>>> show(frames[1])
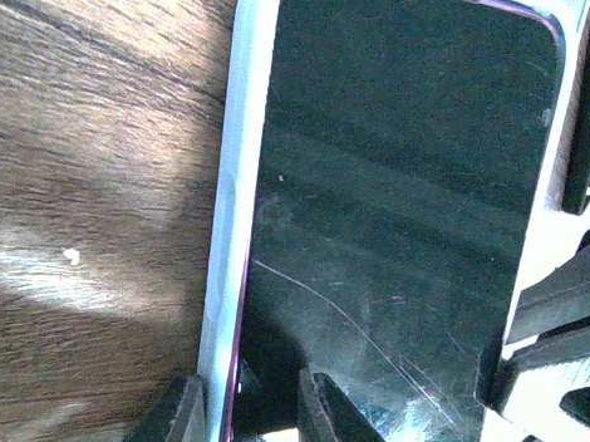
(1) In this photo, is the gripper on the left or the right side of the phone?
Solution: Left
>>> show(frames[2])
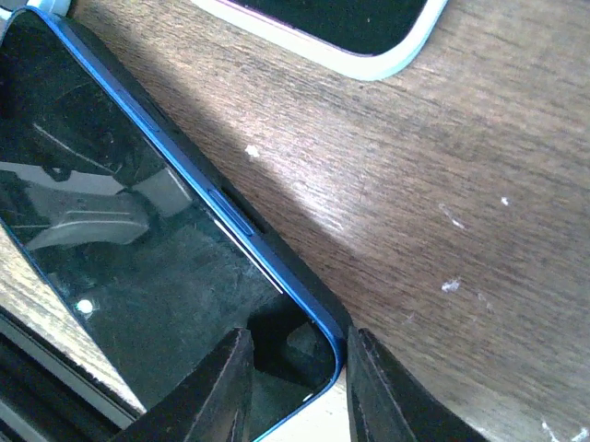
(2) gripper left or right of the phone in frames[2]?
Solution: Right
